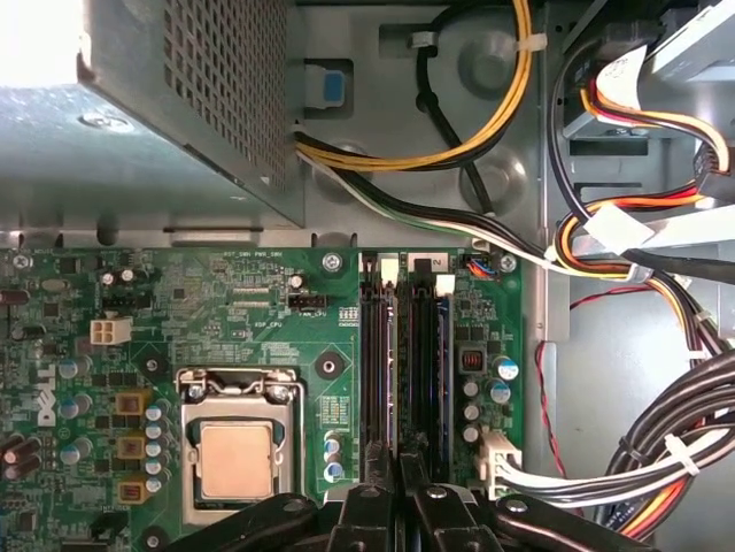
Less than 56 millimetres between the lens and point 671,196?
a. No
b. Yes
a. No
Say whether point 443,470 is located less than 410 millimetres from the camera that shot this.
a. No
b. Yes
b. Yes
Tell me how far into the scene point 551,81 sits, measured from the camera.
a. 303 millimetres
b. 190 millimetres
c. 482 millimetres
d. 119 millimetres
b. 190 millimetres
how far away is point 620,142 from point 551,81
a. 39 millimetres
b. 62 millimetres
a. 39 millimetres
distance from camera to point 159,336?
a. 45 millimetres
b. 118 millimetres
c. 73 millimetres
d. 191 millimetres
d. 191 millimetres
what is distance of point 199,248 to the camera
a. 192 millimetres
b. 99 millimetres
a. 192 millimetres
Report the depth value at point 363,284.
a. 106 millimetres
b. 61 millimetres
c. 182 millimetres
c. 182 millimetres
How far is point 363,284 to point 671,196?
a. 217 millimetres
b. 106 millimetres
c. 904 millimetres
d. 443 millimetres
b. 106 millimetres
